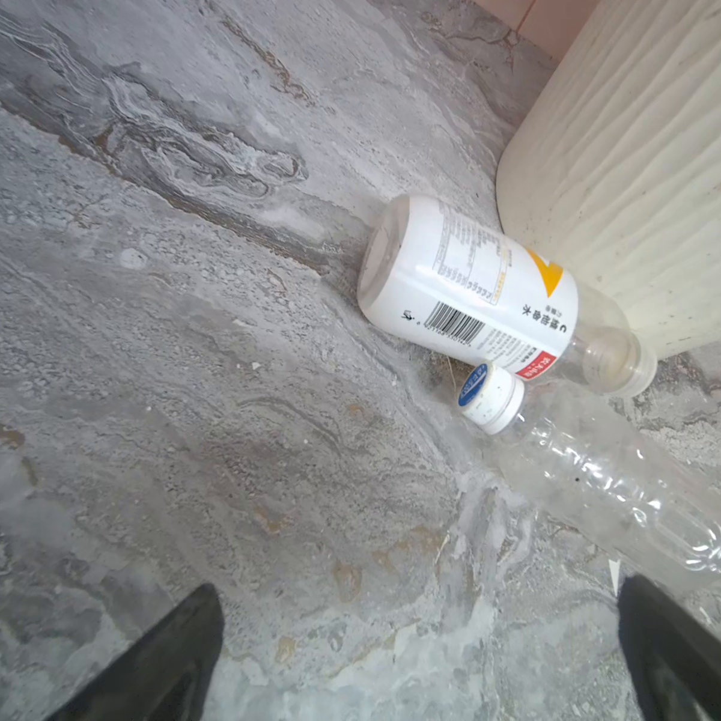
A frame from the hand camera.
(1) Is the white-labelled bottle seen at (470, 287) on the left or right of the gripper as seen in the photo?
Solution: Right, no doubt.
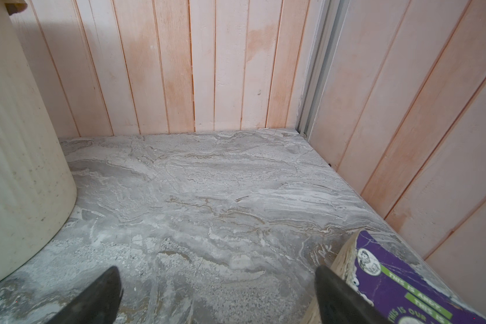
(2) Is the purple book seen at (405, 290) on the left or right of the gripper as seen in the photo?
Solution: Right, no doubt.
